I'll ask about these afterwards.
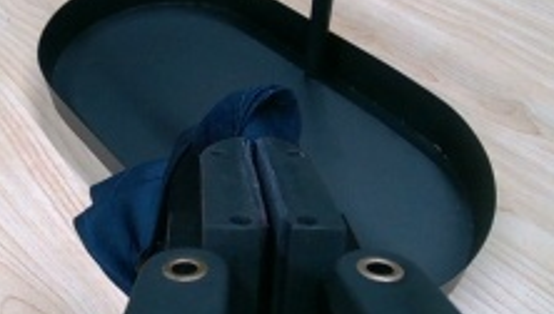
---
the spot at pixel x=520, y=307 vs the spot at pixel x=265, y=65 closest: the spot at pixel x=520, y=307
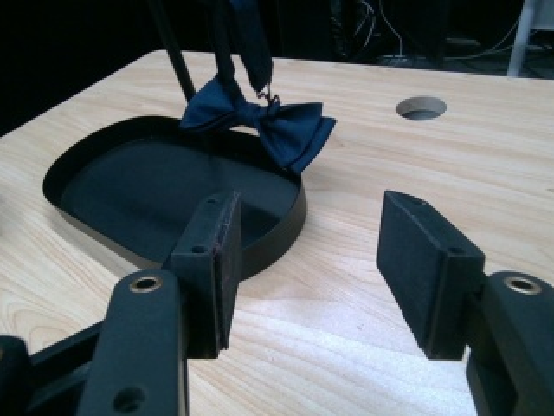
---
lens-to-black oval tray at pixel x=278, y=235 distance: 26.7 cm
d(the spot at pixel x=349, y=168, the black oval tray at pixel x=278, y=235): 11.3 cm
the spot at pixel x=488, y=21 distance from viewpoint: 173.2 cm
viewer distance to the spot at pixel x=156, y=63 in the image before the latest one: 35.8 cm
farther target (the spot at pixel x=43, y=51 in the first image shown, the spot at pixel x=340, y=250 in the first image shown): the spot at pixel x=43, y=51 in the first image shown
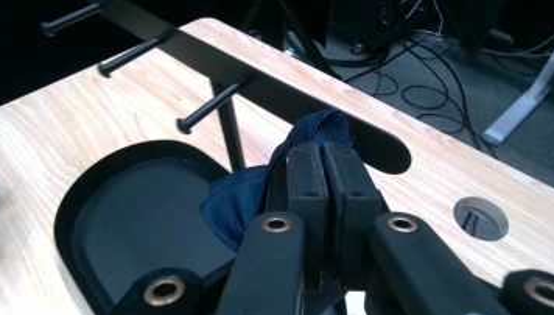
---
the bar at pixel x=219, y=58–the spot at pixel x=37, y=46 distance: 58.9 cm
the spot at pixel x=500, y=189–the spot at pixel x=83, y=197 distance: 42.6 cm
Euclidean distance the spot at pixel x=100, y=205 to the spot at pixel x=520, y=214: 41.8 cm
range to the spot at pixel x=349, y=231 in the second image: 28.7 cm
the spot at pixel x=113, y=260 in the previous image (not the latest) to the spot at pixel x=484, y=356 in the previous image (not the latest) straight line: 30.5 cm
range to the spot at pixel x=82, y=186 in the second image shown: 41.3 cm
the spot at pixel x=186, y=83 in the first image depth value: 34.7 cm
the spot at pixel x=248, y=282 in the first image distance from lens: 8.1 cm
